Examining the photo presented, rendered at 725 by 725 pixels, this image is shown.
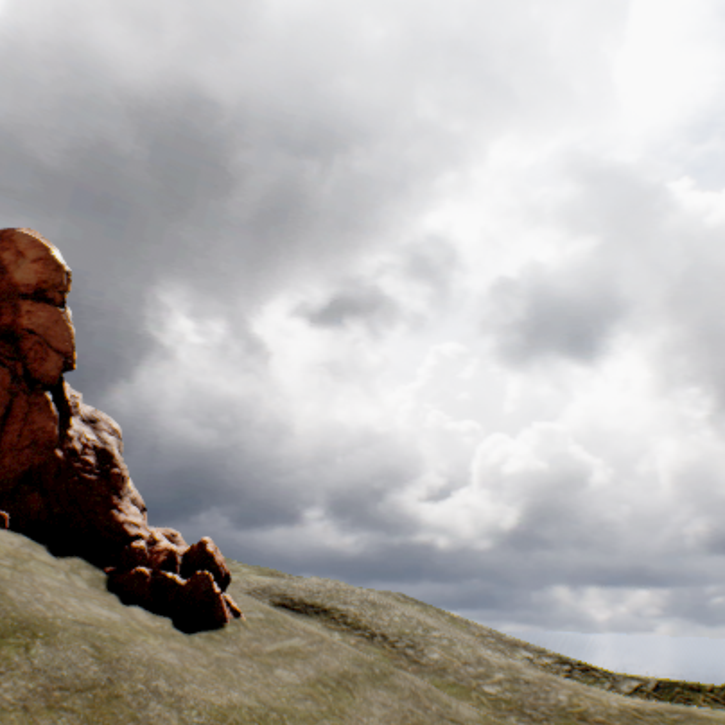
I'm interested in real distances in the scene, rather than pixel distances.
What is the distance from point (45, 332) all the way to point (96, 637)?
8.81 m

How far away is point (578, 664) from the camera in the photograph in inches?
2061

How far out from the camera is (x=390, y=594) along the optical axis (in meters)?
58.1

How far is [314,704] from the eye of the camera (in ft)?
39.7

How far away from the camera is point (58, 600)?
11530 millimetres

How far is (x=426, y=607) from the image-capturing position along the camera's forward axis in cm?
5739

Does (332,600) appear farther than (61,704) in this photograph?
Yes

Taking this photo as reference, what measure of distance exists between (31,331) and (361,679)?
480 inches

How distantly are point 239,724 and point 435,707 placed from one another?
5.65 m

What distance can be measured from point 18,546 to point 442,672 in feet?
79.8

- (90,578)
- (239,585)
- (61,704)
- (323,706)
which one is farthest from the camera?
(239,585)

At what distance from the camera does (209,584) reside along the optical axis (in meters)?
14.7

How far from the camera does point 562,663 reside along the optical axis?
5223cm

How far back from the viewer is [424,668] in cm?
3162

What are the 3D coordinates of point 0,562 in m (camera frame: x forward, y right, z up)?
(12.19, -7.51, -4.05)

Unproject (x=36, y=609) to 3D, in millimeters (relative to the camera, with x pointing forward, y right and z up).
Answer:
(10677, -5864, -4330)

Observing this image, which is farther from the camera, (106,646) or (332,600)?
(332,600)

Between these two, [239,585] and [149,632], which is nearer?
[149,632]

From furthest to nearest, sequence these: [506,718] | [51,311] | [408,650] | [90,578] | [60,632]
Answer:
[408,650] → [506,718] → [51,311] → [90,578] → [60,632]

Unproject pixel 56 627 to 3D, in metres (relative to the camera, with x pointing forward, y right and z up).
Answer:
(10.28, -5.28, -4.45)

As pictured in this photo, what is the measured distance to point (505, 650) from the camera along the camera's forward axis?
167 feet

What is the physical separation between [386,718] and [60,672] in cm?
669

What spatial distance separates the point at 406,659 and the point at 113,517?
21278mm
